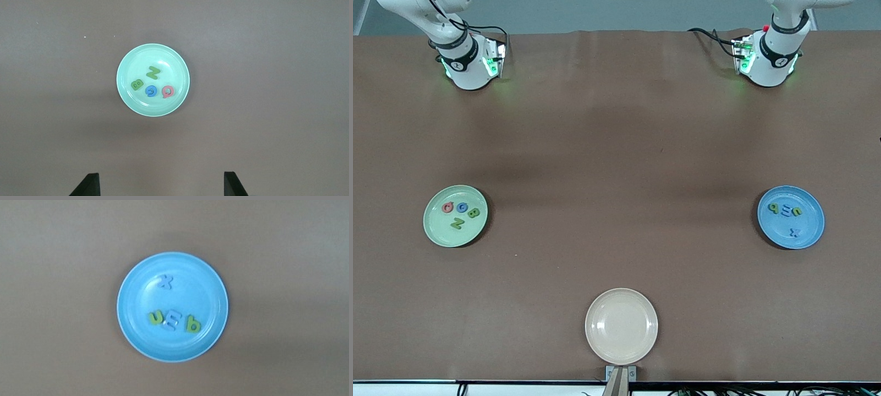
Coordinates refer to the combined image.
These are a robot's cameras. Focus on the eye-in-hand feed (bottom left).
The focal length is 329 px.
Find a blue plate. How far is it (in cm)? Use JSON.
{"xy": [194, 273], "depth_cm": 59.8}
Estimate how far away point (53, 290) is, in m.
0.611
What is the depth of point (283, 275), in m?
0.606
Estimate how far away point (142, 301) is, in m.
0.607
